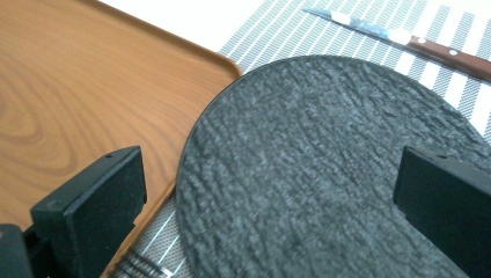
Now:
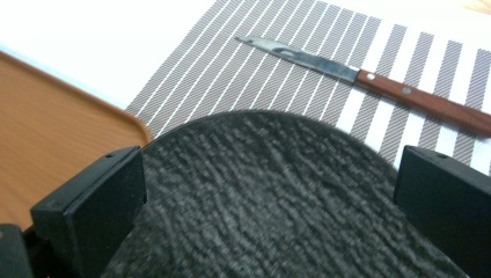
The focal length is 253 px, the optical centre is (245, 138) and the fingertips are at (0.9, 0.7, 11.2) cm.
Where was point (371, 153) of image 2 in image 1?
[426, 90]
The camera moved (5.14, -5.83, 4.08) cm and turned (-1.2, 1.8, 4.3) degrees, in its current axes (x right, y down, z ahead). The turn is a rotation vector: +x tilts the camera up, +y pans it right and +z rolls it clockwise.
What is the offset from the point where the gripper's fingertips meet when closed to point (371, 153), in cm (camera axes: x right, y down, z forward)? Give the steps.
Match in image 1: (426, 90)
Lens distortion: small
Without the rotation = (426, 90) rotated by (1.2, -1.8, -4.3) degrees = (411, 73)
Disparity in y = 73 - 153 = -80 px
Pixels from centre = 73 - 138 = -65 px
Depth = (focal length * move down - pixels from centre * move ahead) / disparity = (253 * (-5.83) - (-65) * 4.08) / (-80) = (-1474.99 - (-265.2)) / (-80) = -1209.79 / (-80) = 15.1 cm
Right of the camera = (x - centre x) * depth / focal length = (371 - 245) * 15.1 / 253 = 7.5 cm
Down from the camera = (y - centre y) * depth / focal length = (153 - 138) * 15.1 / 253 = 0.9 cm
From the fingertips = (right, down, depth) - fingertips = (7.5, 0.9, 15.1) - (0.9, 0.7, 11.2) = (6.6, 0.2, 3.9) cm
Between the fingers? no
